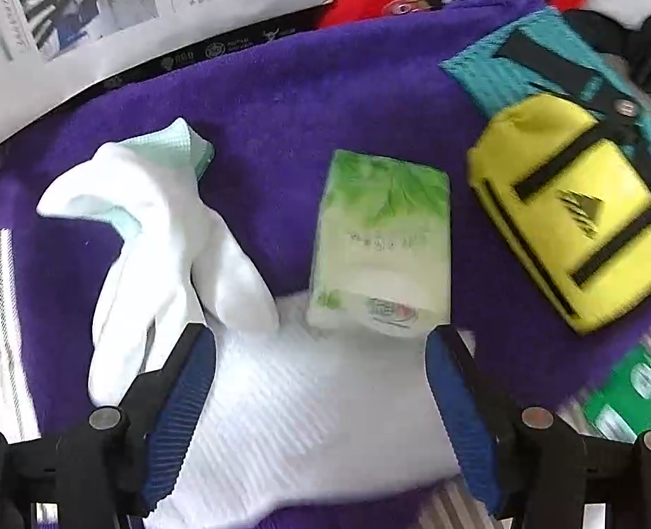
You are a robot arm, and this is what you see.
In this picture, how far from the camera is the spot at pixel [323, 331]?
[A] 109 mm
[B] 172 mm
[B] 172 mm
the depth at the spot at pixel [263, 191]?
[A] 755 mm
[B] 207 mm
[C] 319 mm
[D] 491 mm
[B] 207 mm
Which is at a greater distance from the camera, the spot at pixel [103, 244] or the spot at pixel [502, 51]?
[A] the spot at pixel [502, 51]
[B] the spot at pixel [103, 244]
[A] the spot at pixel [502, 51]
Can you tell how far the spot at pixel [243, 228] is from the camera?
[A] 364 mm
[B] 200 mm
[B] 200 mm
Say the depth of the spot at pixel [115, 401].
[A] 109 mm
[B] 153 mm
[B] 153 mm
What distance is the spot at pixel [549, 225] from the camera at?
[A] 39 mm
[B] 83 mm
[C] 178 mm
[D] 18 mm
[C] 178 mm
